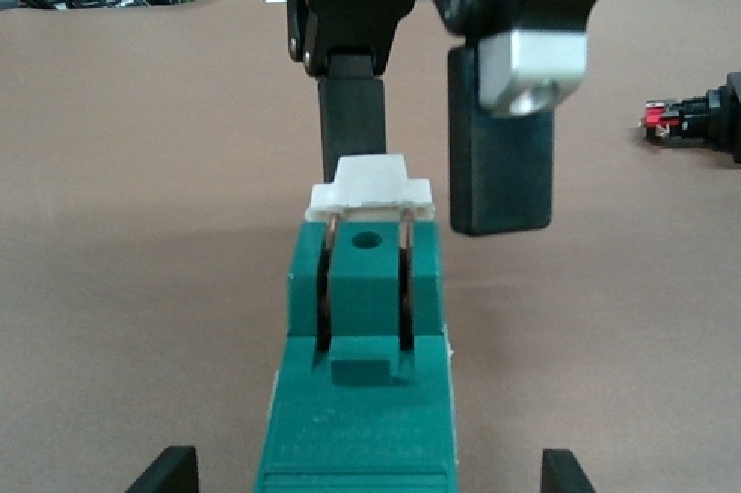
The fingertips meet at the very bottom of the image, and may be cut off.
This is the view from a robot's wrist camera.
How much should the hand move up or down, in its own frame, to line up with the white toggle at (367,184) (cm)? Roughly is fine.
8 up
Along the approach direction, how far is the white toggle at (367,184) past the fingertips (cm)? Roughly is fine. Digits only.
3
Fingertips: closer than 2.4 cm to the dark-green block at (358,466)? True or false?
false
